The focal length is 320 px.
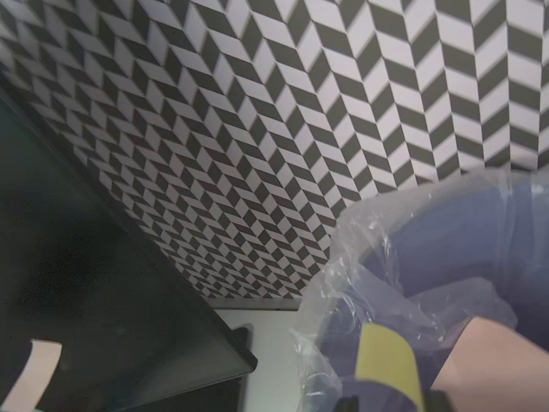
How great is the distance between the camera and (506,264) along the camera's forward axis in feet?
0.726

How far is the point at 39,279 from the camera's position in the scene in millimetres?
267

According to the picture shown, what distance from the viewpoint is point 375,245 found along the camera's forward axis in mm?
219

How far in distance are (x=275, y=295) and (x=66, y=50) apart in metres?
0.435

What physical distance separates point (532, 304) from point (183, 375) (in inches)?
12.29

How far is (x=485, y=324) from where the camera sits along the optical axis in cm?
19.1

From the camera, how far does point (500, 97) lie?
0.795 feet

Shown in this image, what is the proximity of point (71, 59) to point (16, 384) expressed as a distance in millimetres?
290

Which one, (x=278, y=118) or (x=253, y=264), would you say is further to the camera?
(x=253, y=264)

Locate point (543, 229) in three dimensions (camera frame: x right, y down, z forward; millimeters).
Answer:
(198, 15, 192)

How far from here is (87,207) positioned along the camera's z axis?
22.7 cm

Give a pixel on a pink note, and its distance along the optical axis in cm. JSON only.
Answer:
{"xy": [505, 394], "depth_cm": 17.9}

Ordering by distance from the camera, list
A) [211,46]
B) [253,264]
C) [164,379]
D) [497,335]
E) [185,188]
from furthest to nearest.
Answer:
1. [253,264]
2. [185,188]
3. [211,46]
4. [164,379]
5. [497,335]

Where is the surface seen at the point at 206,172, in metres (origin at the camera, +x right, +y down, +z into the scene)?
(-0.080, -0.040, 0.463)

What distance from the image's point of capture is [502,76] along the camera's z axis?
0.232 m

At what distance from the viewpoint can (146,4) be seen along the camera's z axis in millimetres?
332

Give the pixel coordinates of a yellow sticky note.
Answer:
(386,359)

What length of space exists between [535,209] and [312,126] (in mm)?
228

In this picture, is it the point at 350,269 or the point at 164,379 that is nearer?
the point at 350,269
